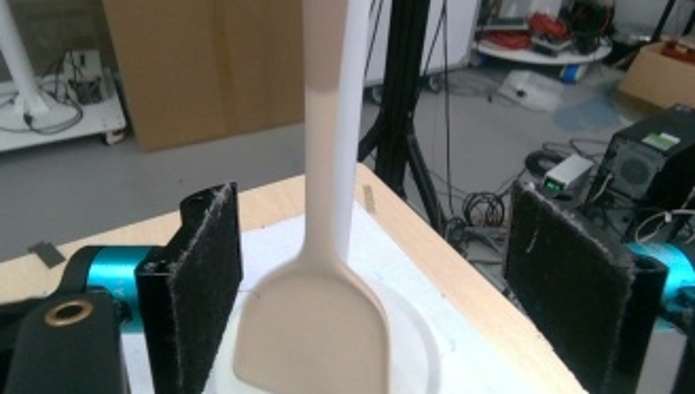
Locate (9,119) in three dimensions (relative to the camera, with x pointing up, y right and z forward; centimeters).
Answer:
(31.5, -137.4, 179.4)

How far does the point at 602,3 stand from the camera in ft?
9.54

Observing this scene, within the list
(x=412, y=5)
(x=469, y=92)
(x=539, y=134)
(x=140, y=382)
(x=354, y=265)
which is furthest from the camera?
(x=469, y=92)

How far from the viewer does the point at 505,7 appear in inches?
114.72

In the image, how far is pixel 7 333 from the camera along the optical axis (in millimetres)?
323

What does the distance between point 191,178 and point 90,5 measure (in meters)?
0.98

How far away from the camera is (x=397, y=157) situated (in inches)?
57.09

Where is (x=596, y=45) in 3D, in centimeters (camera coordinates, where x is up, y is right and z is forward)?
(89.7, 146.8, 277.8)

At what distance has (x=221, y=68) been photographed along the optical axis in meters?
1.79

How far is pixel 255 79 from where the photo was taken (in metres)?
1.89

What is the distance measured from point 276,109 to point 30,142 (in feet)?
3.18

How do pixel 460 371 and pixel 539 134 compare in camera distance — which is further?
pixel 539 134

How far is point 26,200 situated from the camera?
5.148 ft

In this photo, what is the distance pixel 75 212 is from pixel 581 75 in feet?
8.97

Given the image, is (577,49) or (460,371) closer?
(460,371)

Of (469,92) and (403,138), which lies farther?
(469,92)

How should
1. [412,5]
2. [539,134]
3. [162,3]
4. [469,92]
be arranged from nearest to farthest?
[412,5], [162,3], [539,134], [469,92]

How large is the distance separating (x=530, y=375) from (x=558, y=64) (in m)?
2.58

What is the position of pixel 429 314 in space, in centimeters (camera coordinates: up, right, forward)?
(-12.2, 8.4, 48.3)

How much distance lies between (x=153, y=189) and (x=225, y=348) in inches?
54.56

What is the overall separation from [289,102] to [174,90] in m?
0.50

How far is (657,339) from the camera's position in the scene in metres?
1.30

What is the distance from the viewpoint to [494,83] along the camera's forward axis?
104.08 inches
